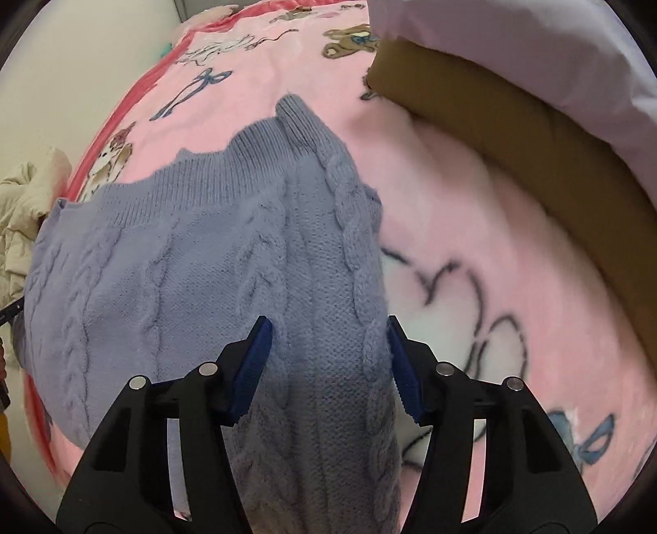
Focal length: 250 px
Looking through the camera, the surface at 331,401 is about 0.090 m away.
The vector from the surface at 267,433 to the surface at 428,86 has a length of 0.273 m.
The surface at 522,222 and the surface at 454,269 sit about 0.080 m from each other.
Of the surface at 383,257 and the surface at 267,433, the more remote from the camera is the surface at 383,257.
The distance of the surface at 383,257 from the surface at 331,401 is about 0.102 m.
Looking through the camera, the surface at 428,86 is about 0.174 m away.
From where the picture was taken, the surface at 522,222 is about 0.156 m away.
